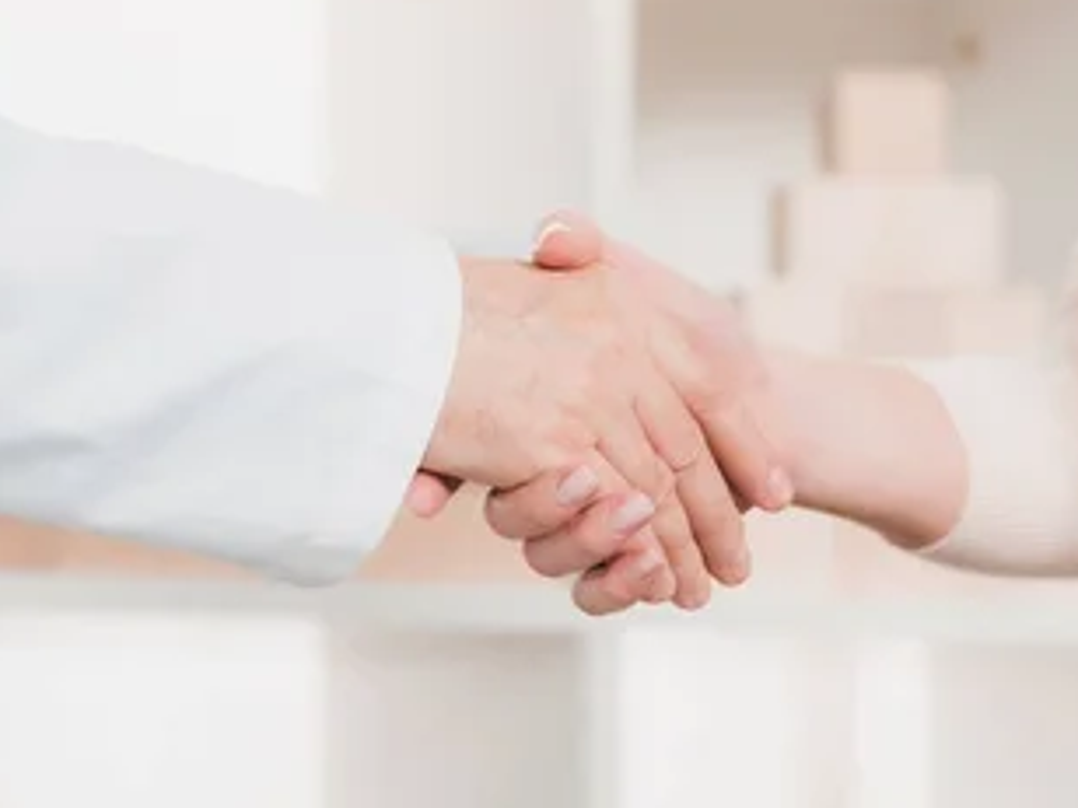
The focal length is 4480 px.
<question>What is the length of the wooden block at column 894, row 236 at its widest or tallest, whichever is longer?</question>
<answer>11 centimeters</answer>
